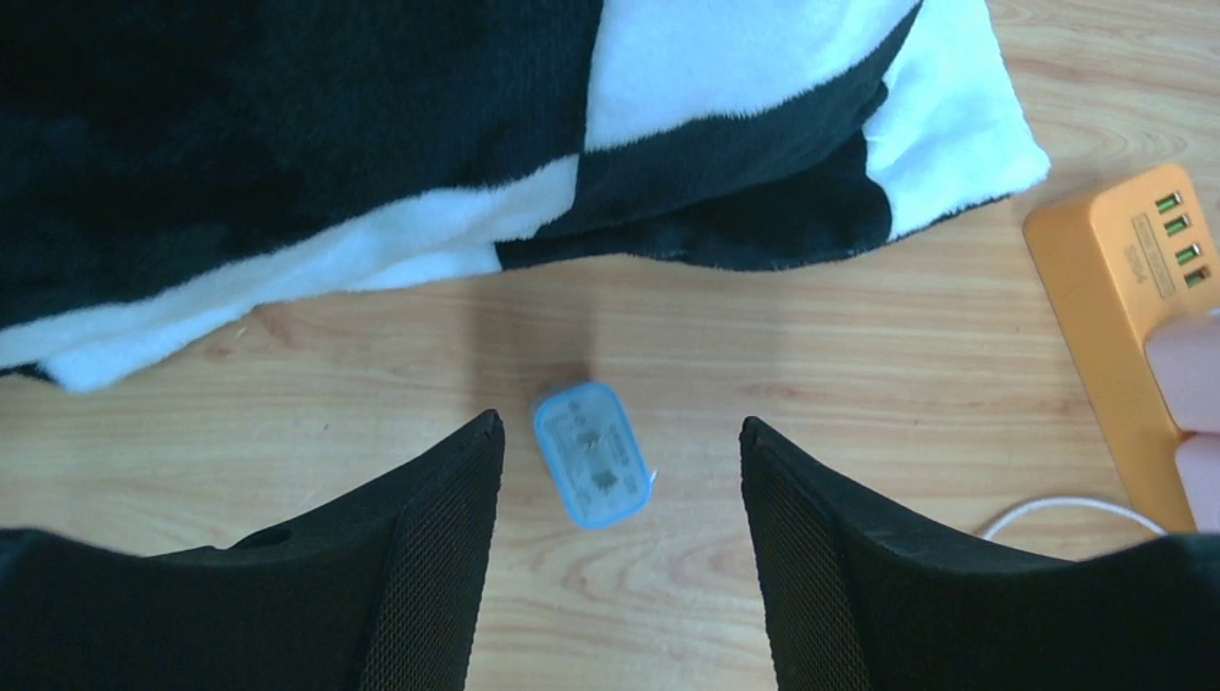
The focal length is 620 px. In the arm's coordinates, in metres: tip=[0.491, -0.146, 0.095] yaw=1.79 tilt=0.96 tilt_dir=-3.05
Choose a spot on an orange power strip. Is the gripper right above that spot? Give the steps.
Orange power strip: pixel (1120, 241)
Spot straight below the gripper: (597, 423)
Error right in the image ≈ 0.200 m
Error up in the image ≈ 0.071 m
Image right, in the arm's axes = (cos(yaw), sin(yaw)) = (cos(1.79), sin(1.79)) = (-0.217, 0.976)
Image up, in the arm's axes = (-sin(yaw), cos(yaw)) = (-0.976, -0.217)
Move = error right * image right + error up * image up = 0.200 * (-0.217, 0.976) + 0.071 * (-0.976, -0.217) = (-0.113, 0.180) m
New position = tip + move = (0.491, -0.146) + (-0.113, 0.180) = (0.378, 0.034) m
Length of the move = sqrt((-0.113)^2 + 0.180^2) = 0.213 m
Lined up (within 0.02 m)? 0.213 >= 0.02, so no
